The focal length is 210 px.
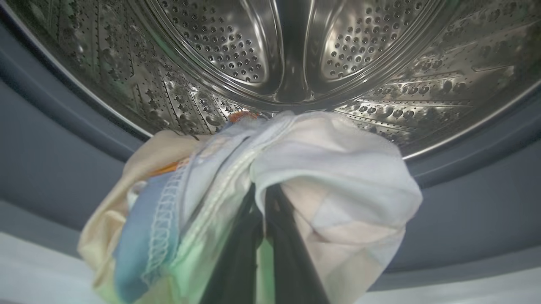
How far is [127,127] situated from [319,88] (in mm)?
342

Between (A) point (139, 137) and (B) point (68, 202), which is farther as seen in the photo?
(A) point (139, 137)

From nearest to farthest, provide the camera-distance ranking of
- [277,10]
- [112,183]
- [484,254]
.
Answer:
[484,254], [112,183], [277,10]

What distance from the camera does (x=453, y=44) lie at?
0.284 meters

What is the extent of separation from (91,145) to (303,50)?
0.335 meters

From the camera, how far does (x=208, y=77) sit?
0.397m

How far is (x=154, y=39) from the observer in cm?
33.5

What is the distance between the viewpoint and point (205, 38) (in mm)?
365

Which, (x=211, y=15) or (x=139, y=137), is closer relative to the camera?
(x=139, y=137)

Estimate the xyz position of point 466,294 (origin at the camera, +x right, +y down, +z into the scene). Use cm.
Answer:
(13.2, 9.8, 12.8)

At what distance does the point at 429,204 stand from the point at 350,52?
31.9 cm

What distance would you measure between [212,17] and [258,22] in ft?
0.257

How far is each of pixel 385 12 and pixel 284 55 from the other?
17.4 cm

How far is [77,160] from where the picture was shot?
11.4cm

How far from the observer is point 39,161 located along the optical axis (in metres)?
0.097

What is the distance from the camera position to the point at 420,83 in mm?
316

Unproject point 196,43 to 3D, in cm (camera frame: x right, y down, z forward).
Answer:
(-13.1, -18.9, 36.9)

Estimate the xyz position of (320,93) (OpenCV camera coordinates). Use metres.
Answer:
(0.103, -0.107, 0.412)

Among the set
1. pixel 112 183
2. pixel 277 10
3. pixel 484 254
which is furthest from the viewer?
pixel 277 10

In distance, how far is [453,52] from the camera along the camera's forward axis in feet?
0.929

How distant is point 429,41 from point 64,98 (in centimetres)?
45.2

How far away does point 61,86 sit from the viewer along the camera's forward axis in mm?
124
